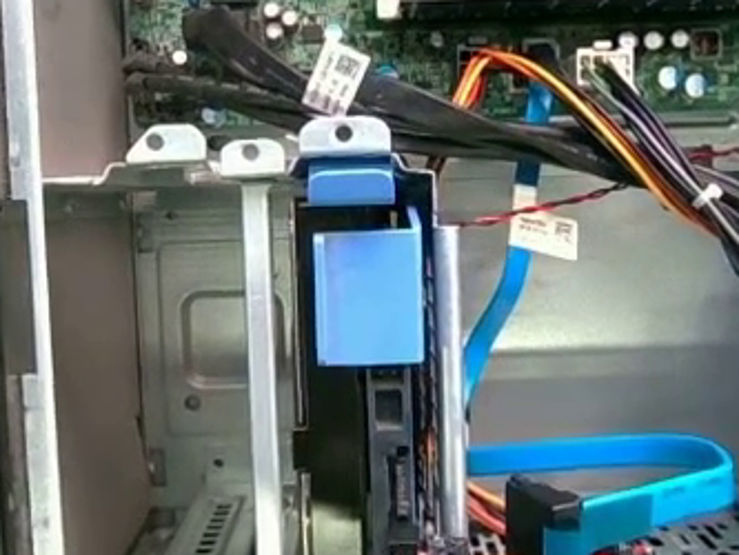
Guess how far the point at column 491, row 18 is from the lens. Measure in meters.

The depth is 0.295 meters.

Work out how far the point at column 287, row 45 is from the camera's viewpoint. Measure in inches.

Looks like 11.9 inches.

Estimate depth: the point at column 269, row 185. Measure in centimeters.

17.2 centimeters from the camera.

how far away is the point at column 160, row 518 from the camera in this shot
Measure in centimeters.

About 32.4 centimeters.

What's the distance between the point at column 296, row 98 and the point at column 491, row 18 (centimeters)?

Straight line: 8.8 centimeters.

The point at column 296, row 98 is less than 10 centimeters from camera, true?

no

